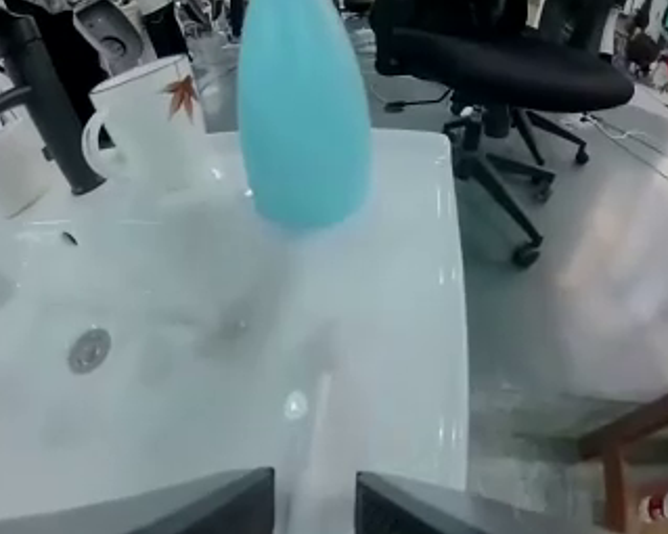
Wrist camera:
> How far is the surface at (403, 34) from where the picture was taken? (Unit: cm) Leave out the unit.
59.8
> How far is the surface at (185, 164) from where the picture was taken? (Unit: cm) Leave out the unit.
23.0
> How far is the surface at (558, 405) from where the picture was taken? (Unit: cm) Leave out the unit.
60.0
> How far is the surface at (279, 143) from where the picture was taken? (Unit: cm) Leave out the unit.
16.8
